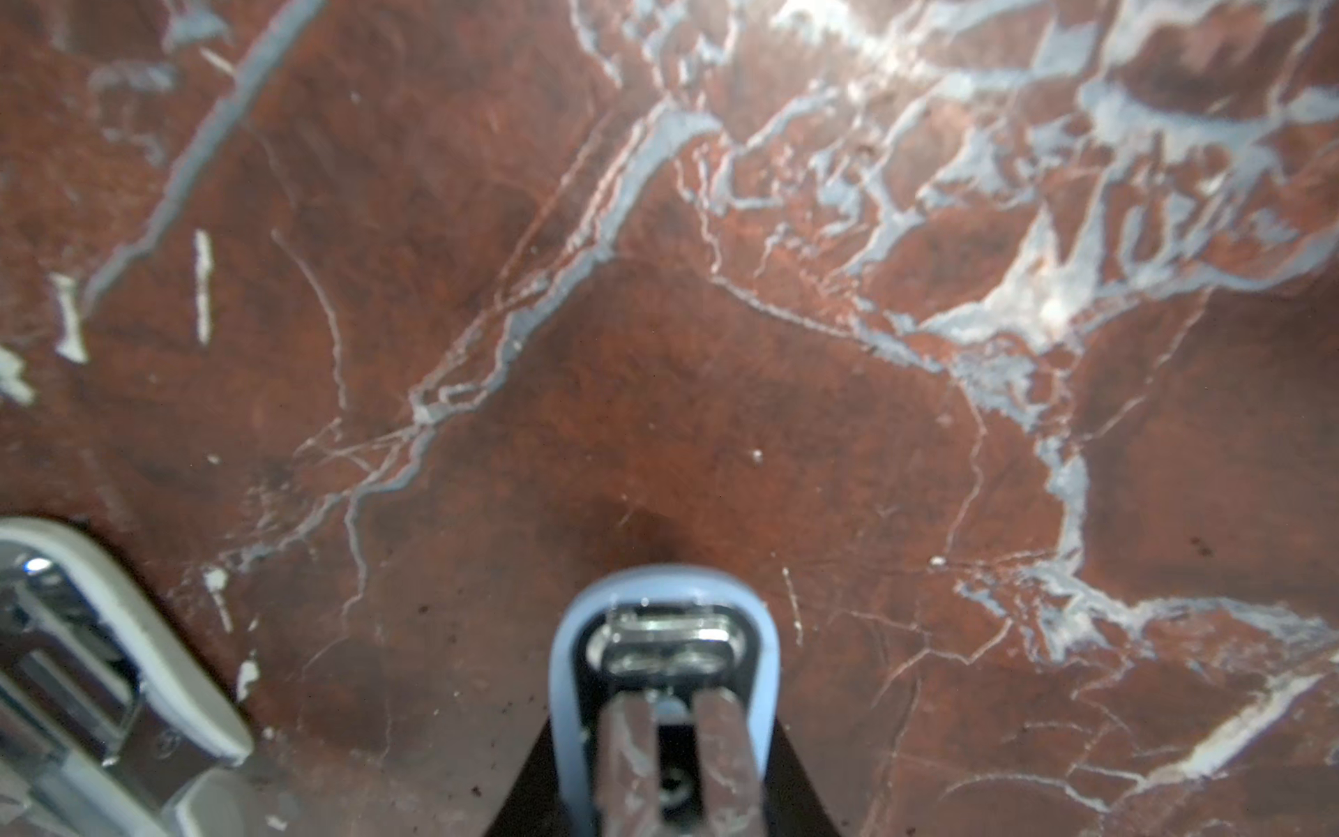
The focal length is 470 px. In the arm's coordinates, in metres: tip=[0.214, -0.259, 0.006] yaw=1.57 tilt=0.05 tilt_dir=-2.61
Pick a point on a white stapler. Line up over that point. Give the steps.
White stapler: at (145, 637)
Where the gripper would land: (663, 675)
Error right in the picture ≈ -0.092 m
Error up in the picture ≈ 0.017 m
Picture right, in the arm's axes = (cos(yaw), sin(yaw)) = (cos(1.57), sin(1.57)) = (0.001, 1.000)
Picture up, in the arm's axes = (-sin(yaw), cos(yaw)) = (-1.000, 0.001)
Move = error right * picture right + error up * picture up = -0.092 * (0.001, 1.000) + 0.017 * (-1.000, 0.001) = (-0.017, -0.092) m
Target = tip + move = (0.214, -0.259) + (-0.017, -0.092) = (0.197, -0.351) m
Distance to move = sqrt((-0.017)^2 + (-0.092)^2) = 0.094 m
Lined up before the move (within 0.02 m)? 0.094 >= 0.02, so no
